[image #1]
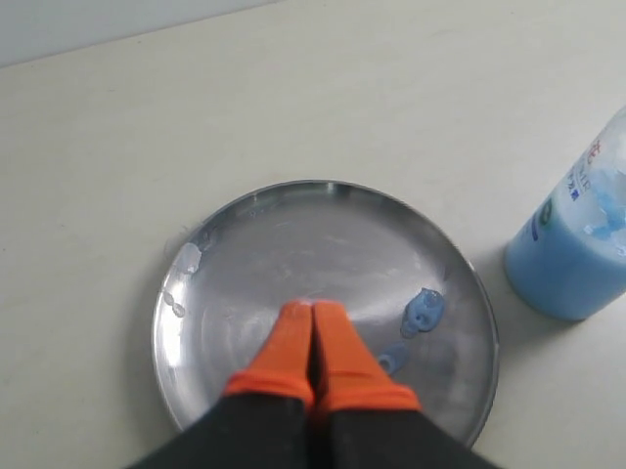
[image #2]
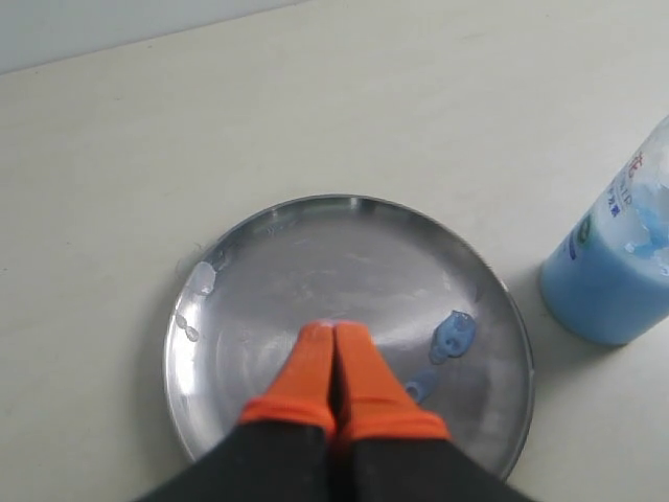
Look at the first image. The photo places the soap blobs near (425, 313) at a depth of 0.380 m.
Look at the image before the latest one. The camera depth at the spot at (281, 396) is 0.076 m.
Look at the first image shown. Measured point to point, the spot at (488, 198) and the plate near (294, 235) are 0.188 m apart.
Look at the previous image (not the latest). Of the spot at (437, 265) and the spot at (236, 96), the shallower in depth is the spot at (437, 265).
